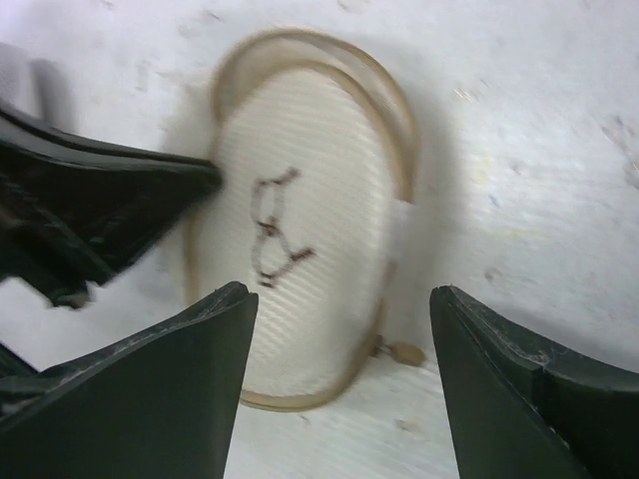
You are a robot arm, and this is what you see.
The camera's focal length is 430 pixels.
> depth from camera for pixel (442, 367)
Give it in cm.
Pixel (442, 367) sits about 13.2 cm away.
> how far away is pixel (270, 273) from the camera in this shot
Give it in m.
It's 0.210 m away.
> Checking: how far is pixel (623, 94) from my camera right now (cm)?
The camera is 15.4 cm from pixel (623, 94).
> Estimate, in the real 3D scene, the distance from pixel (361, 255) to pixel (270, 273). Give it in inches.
Best guess: 2.4 in.
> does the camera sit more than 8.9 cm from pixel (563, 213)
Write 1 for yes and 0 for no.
1
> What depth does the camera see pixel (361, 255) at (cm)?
About 16.6 cm.
